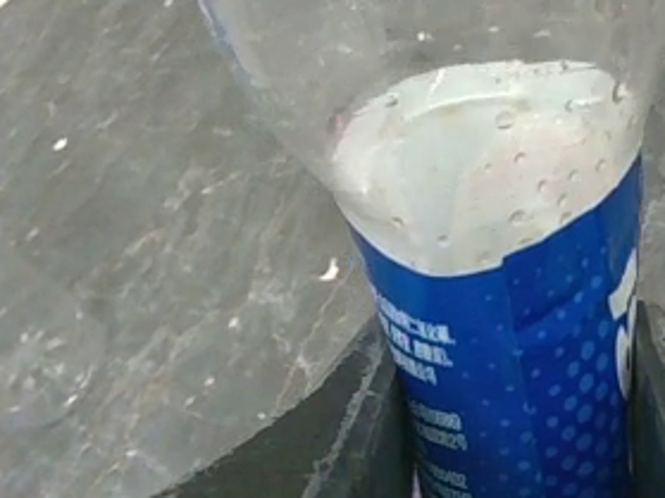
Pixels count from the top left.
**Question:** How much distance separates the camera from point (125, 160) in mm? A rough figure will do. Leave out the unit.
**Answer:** 534

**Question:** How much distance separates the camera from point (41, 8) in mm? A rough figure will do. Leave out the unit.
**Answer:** 649

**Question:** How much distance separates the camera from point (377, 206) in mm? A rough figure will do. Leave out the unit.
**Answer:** 108

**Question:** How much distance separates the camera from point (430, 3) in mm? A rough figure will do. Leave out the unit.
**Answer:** 101

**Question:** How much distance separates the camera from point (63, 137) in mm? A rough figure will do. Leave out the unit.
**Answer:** 569

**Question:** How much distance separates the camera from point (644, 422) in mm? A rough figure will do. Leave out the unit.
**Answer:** 107

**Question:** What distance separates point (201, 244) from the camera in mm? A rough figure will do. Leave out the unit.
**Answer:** 476

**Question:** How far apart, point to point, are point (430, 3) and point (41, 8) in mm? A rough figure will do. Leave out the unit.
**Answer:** 588

